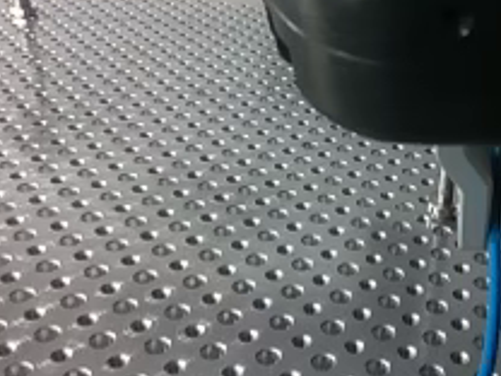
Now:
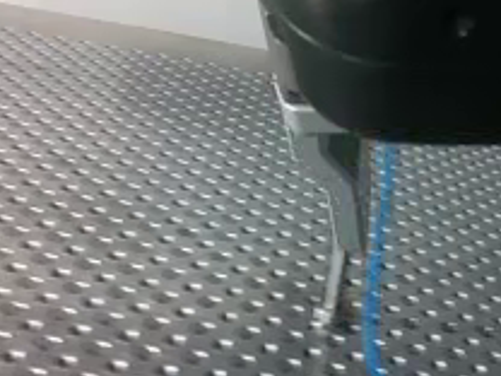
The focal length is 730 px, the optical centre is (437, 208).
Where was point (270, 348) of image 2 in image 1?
[383, 235]
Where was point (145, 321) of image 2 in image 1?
[270, 211]
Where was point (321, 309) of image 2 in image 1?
[432, 206]
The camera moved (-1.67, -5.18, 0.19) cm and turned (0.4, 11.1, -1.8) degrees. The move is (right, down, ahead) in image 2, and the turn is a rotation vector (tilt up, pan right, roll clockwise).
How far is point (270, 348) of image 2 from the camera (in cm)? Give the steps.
Match in image 1: (383, 235)
Lens distortion: small
Without the rotation = (383, 235) rotated by (-0.4, -11.1, 1.8) degrees = (236, 237)
Disparity in y = 237 - 348 = -111 px
Pixels from centre = 237 - 208 = 29 px
Depth = (focal length * move down - pixels from centre * move ahead) / disparity = (730 * (-5.18) - 29 * 0.19) / (-111) = (-3781.4 - 5.51) / (-111) = -3786.91 / (-111) = 34.1 cm
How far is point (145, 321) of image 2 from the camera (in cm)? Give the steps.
Match in image 1: (270, 211)
Lens distortion: small
Without the rotation = (270, 211) rotated by (-0.4, -11.1, 1.8) degrees = (112, 209)
Disparity in y = 209 - 321 = -112 px
Pixels from centre = 209 - 208 = 1 px
Depth = (focal length * move down - pixels from centre * move ahead) / disparity = (730 * (-5.18) - 1 * 0.19) / (-112) = (-3781.4 - 0.19) / (-112) = -3781.59 / (-112) = 33.8 cm
